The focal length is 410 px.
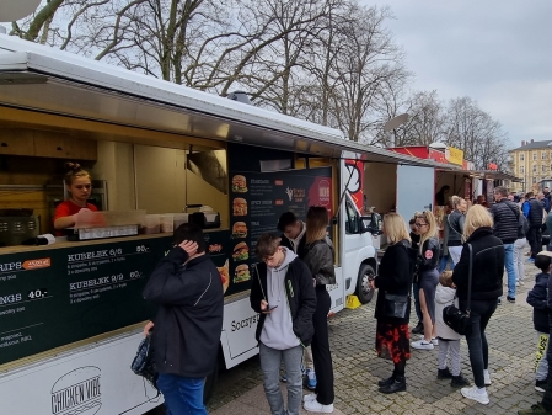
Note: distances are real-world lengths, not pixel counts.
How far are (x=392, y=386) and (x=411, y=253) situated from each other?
1349mm

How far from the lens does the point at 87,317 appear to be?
299cm

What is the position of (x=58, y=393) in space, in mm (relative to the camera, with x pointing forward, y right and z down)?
(2697, -1367, 1183)

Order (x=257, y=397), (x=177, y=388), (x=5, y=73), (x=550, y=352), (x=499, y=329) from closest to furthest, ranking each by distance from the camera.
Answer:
(x=5, y=73)
(x=177, y=388)
(x=550, y=352)
(x=257, y=397)
(x=499, y=329)

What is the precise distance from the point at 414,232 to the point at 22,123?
3.88m

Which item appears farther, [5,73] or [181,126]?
[181,126]

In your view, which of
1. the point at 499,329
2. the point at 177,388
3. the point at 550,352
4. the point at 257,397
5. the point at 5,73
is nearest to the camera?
the point at 5,73

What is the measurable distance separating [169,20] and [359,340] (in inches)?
437

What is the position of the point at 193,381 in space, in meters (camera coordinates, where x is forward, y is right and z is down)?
(2.68, -0.52, 1.13)

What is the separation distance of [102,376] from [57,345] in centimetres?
39

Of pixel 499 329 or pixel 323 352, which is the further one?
pixel 499 329

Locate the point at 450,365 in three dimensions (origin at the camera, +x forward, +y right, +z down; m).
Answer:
(4.02, 1.81, 1.62)

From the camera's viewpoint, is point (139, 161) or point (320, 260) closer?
point (320, 260)

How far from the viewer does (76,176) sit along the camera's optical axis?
3.87m

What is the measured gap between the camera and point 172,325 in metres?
2.67

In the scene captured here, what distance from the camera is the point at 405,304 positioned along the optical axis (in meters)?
3.83

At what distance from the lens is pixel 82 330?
296 cm

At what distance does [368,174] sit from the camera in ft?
49.5

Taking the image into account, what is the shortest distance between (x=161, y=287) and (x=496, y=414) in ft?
10.3

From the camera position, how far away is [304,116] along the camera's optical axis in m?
17.7

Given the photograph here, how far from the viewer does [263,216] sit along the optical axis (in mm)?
4644

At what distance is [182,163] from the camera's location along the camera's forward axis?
484 cm

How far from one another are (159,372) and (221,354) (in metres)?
1.22
